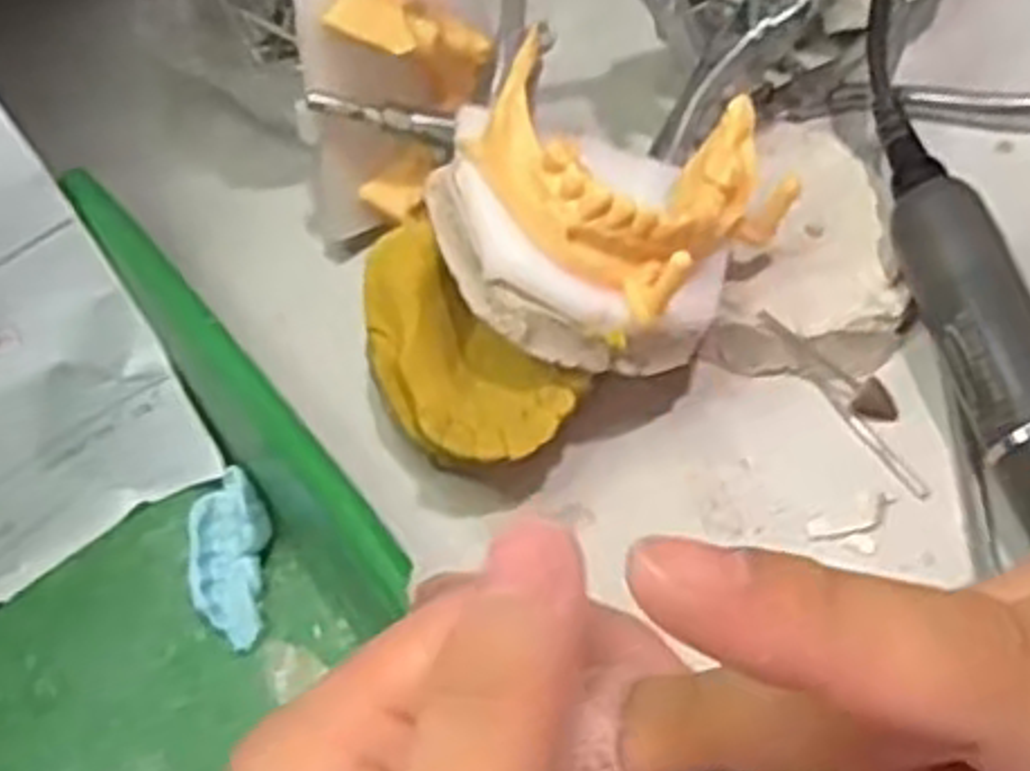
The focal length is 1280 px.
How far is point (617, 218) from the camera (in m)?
0.287
